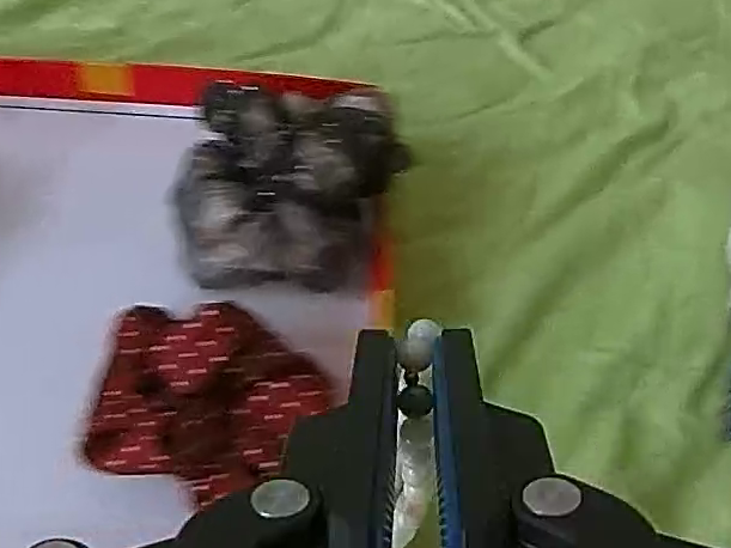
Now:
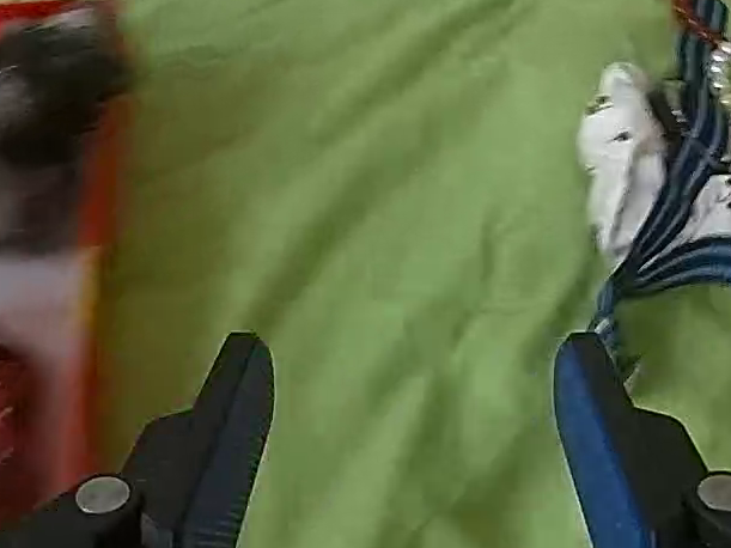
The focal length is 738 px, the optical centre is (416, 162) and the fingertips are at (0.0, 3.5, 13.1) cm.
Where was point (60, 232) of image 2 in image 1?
[349, 276]
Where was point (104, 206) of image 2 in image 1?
[381, 259]
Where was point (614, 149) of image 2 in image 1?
out of view
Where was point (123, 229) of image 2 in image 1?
[385, 277]
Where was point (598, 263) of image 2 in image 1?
out of view
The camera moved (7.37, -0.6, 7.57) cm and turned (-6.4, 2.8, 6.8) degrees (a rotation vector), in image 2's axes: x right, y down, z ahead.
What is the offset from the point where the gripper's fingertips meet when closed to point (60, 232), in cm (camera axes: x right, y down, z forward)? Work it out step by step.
Same point in image 1: (349, 276)
Lens distortion: too large to triangulate
Depth by eye ~ 21.3 cm
Right of the camera ~ -11.3 cm
Down from the camera ~ 2.2 cm
From the fingertips = (right, down, depth) - fingertips = (-11.3, 2.2, 21.3) - (0.0, 3.5, 13.1) = (-11.3, -1.3, 8.2) cm
Between the fingers? no
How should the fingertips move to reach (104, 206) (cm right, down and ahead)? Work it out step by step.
Same point in image 1: (381, 259)
Lens distortion: too large to triangulate
Depth by eye ~ 21.7 cm
Right of the camera ~ -9.8 cm
Down from the camera ~ 1.4 cm
From the fingertips = (right, down, depth) - fingertips = (-9.8, 1.4, 21.7) - (0.0, 3.5, 13.1) = (-9.8, -2.1, 8.6) cm
Between the fingers? no
